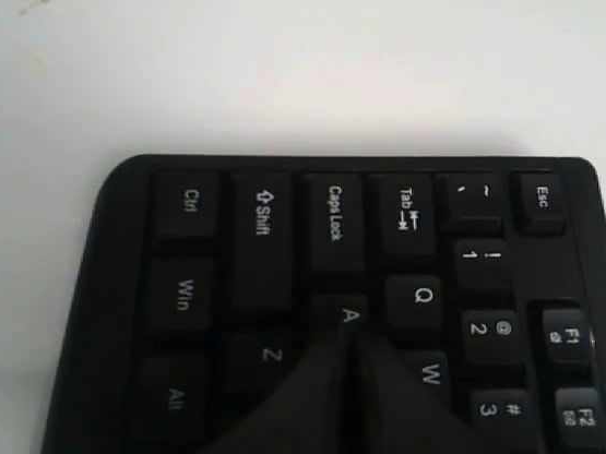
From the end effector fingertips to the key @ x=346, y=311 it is 20 mm.
